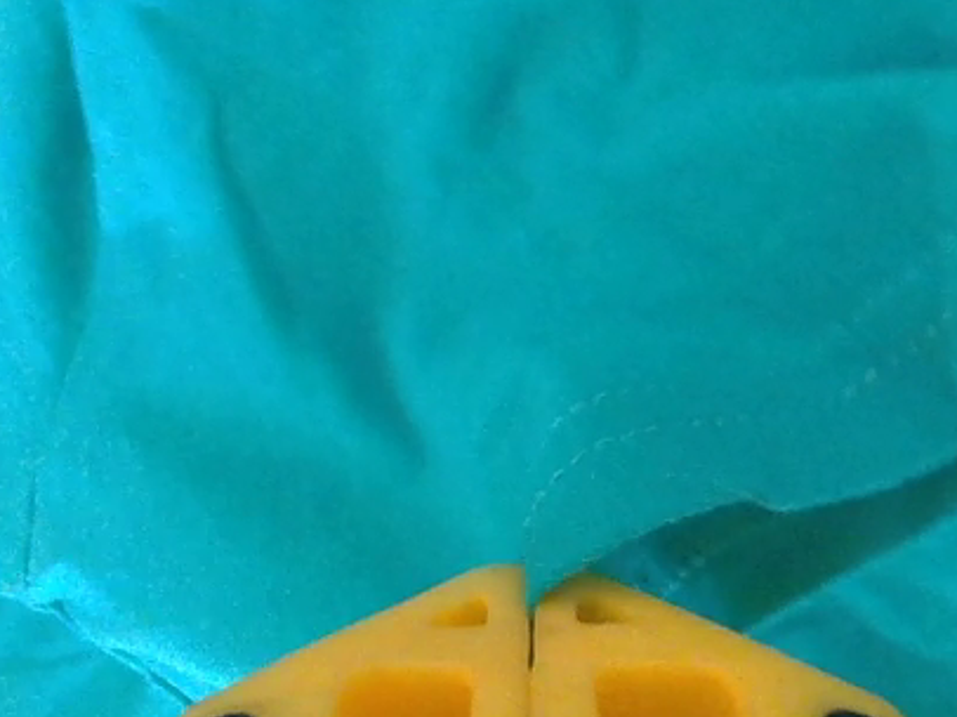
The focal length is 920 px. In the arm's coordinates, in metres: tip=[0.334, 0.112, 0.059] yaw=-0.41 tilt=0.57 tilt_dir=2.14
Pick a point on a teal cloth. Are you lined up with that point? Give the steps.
Teal cloth: pixel (550, 484)
Spot straight below the gripper: (608, 542)
Offset right in the image ≈ -0.011 m
Offset up in the image ≈ 0.003 m
Image right, in the arm's axes = (cos(yaw), sin(yaw)) = (cos(-0.41), sin(-0.41)) = (0.917, -0.399)
Image up, in the arm's axes = (-sin(yaw), cos(yaw)) = (0.399, 0.917)
Move = offset right × image right + offset up × image up = -0.011 × (0.917, -0.399) + 0.003 × (0.399, 0.917) = (-0.009, 0.007) m
New position = tip + move = (0.334, 0.112) + (-0.009, 0.007) = (0.325, 0.119) m
Distance to move = √((-0.009)² + 0.007²) = 0.011 m
Lined up (within 0.02 m)? 0.011 < 0.02, so yes
